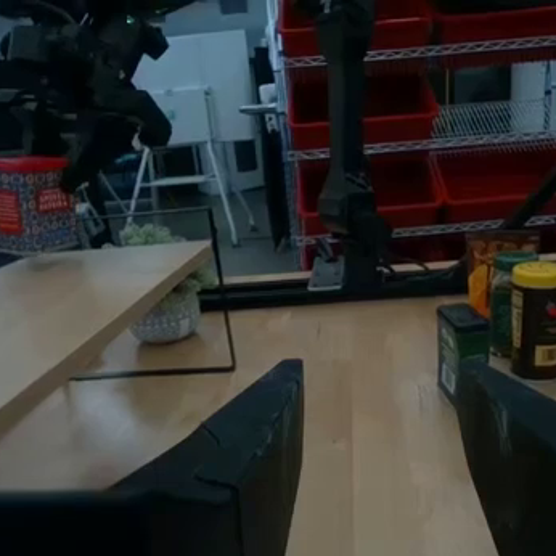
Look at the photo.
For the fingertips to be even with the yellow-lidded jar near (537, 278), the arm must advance 360mm.
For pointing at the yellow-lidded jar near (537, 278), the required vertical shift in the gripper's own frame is down.
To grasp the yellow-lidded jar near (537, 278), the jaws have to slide right.
